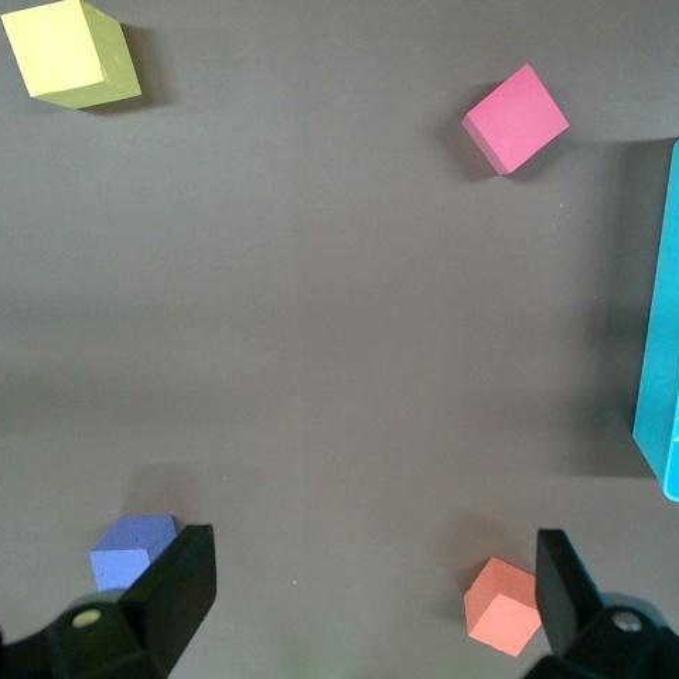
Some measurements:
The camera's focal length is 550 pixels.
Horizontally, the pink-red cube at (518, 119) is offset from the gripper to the right.
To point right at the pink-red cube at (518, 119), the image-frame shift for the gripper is up.
